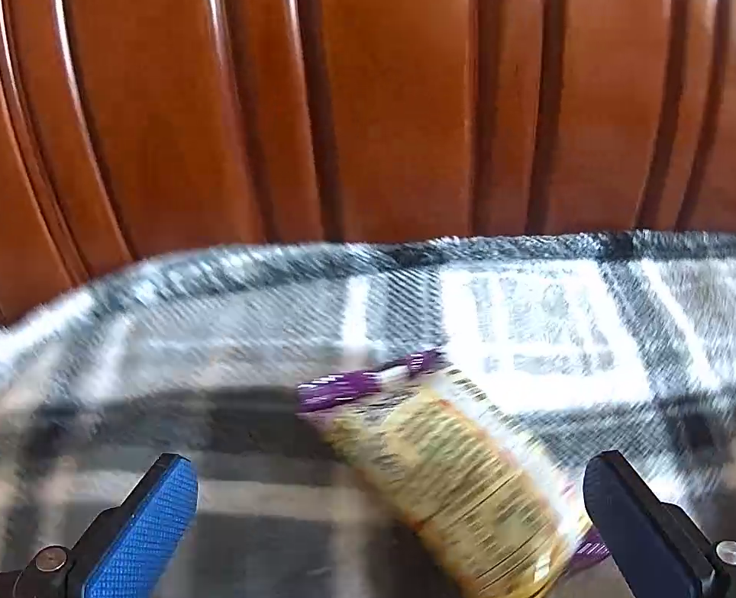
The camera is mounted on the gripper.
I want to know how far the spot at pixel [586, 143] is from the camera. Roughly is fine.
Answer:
About 0.27 meters.
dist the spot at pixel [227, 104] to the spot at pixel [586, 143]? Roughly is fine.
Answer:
About 0.22 meters.
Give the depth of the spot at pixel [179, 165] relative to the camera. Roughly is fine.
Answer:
About 0.25 meters.
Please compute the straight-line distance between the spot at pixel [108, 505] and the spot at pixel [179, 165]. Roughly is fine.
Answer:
About 0.18 meters.
